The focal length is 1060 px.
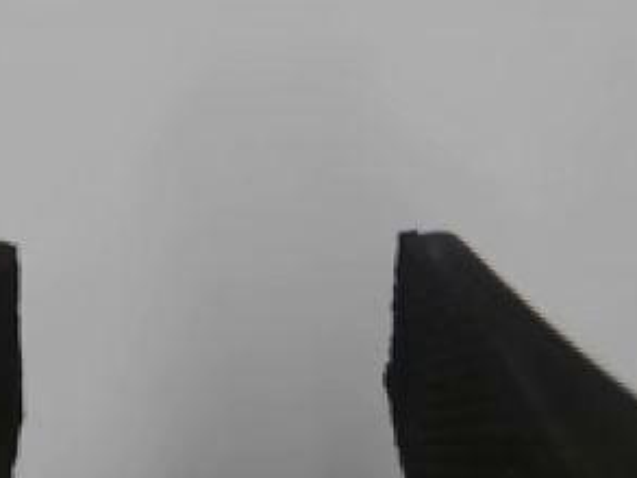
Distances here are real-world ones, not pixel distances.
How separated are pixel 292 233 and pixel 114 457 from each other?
3.99 inches

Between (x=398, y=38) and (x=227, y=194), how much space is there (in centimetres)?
10.7

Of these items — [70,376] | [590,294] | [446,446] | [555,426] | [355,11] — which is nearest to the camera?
[555,426]

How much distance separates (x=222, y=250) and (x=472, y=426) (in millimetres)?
295

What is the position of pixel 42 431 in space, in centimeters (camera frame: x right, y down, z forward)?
(-8.9, 6.2, 34.9)

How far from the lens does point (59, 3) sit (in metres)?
0.427

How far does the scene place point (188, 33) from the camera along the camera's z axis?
43.0 centimetres

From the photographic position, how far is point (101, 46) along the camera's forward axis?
0.420 metres

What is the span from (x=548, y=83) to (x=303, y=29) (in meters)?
0.103

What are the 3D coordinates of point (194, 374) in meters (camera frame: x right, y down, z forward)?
(-0.042, 0.045, 0.366)

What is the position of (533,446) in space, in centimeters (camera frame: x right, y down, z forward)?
(1.5, 1.5, 8.2)

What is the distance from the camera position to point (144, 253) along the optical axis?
1.255 feet

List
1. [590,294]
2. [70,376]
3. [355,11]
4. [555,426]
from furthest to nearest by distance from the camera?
[355,11]
[590,294]
[70,376]
[555,426]

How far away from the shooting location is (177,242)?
0.386 meters

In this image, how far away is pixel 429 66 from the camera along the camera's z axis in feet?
1.444

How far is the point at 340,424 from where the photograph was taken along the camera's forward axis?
0.366m

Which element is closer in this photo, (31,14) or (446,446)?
(446,446)

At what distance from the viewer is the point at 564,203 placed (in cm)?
41.9

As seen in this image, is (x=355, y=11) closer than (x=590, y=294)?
No

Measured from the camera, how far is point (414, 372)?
0.114 metres

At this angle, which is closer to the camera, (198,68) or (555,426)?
(555,426)

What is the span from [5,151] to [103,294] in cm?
7.0

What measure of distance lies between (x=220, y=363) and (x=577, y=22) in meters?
0.219
